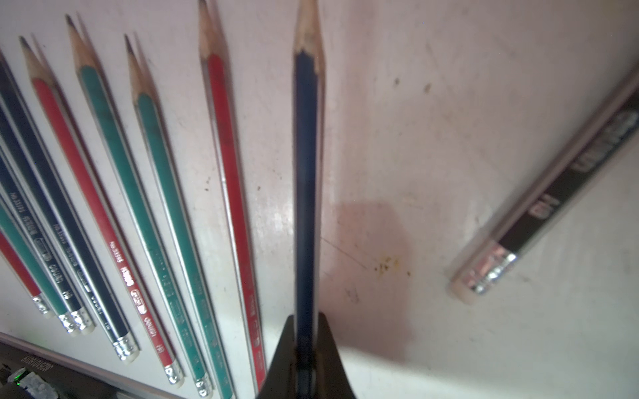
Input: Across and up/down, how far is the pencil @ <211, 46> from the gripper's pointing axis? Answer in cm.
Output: The gripper should go 3.2 centimetres left and 9.7 centimetres up.
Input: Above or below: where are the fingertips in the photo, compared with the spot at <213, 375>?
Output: In the photo, the fingertips are above the spot at <213, 375>.
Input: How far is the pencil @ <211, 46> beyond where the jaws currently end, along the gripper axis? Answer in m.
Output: 0.022 metres in the pointing direction.
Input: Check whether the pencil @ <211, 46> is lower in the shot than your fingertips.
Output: No.
